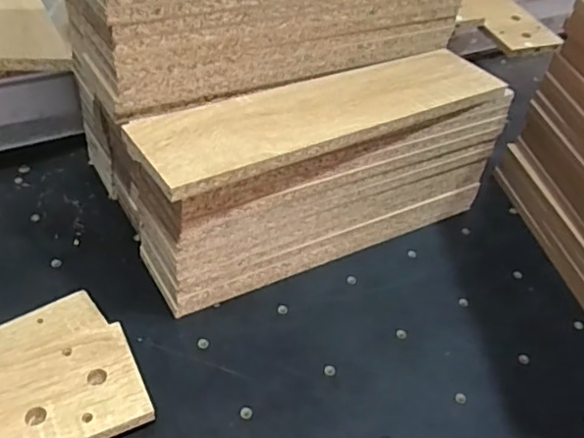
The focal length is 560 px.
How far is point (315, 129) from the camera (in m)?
0.501
